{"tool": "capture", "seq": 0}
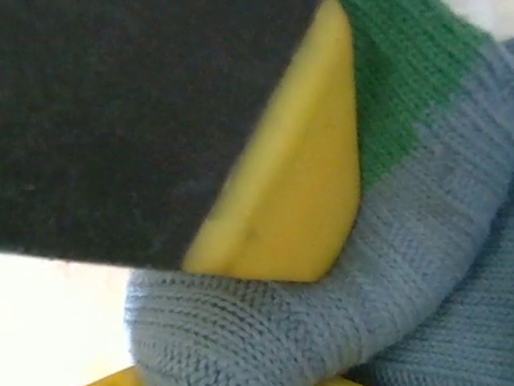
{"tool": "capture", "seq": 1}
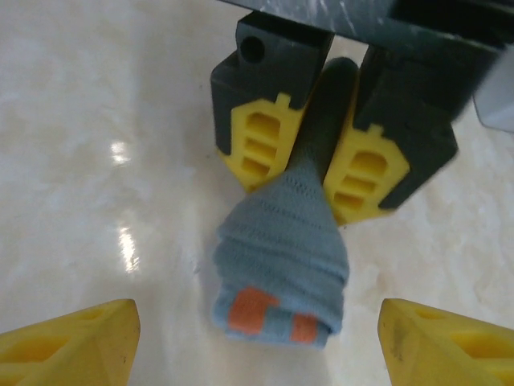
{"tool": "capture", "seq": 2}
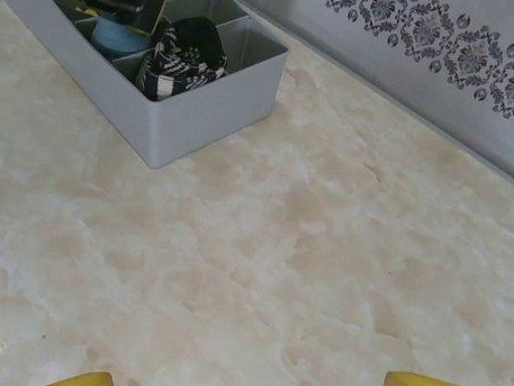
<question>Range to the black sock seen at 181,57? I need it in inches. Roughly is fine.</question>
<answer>14</answer>
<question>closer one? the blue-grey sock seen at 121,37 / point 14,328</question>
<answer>point 14,328</answer>
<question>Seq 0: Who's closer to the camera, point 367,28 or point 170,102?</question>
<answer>point 170,102</answer>
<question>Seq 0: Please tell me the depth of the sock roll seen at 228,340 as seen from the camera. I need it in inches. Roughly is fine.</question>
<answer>3</answer>
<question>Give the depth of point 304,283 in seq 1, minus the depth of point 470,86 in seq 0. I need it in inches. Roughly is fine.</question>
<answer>1</answer>
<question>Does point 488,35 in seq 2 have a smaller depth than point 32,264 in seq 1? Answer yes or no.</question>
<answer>No</answer>
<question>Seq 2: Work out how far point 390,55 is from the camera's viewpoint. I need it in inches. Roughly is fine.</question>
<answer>22</answer>
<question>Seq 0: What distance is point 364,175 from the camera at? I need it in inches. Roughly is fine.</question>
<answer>3</answer>
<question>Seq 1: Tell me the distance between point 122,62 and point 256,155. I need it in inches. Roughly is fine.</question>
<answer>4</answer>
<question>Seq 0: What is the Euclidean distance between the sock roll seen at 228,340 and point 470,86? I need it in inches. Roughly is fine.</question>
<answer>2</answer>
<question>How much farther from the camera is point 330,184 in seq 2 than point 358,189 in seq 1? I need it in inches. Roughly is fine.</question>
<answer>13</answer>
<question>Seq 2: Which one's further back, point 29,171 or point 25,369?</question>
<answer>point 29,171</answer>
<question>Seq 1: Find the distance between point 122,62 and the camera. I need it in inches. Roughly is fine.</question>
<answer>6</answer>
